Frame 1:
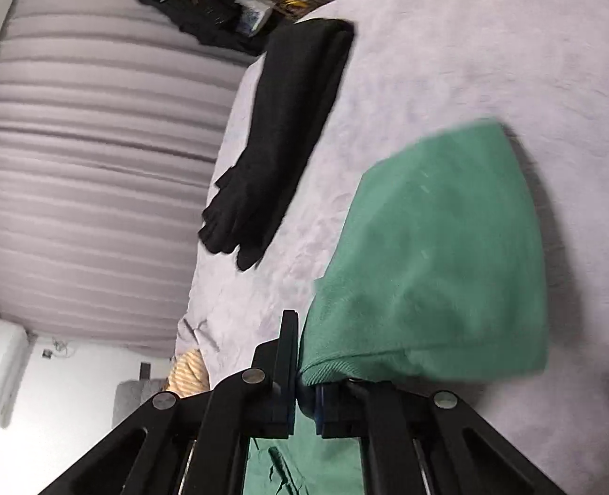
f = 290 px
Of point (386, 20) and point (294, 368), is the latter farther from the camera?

Nope.

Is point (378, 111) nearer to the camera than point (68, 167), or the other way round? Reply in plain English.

Point (378, 111).

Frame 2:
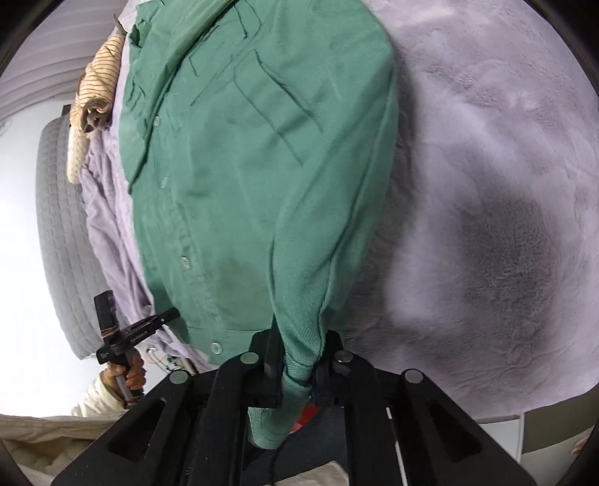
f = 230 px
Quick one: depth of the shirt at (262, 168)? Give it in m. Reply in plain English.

Around 0.114 metres.

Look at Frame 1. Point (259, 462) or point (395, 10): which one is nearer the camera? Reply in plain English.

The nearer one is point (395, 10).

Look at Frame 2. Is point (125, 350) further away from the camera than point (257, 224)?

Yep.

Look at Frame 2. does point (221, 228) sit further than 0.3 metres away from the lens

Nope.

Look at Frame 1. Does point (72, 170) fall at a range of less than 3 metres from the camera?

Yep.

